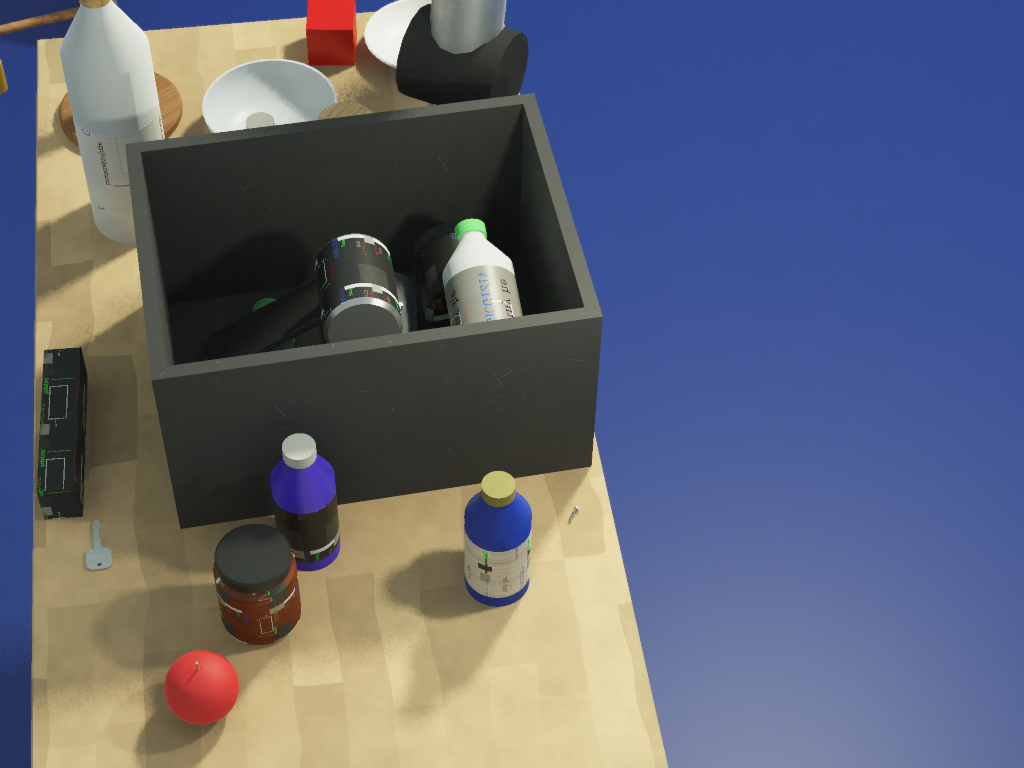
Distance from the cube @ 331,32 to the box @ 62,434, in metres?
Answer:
0.63
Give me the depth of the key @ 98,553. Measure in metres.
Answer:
1.86
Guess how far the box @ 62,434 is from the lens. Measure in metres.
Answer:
1.89
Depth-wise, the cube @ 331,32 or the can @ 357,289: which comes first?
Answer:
can
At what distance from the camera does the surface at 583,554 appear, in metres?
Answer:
1.87
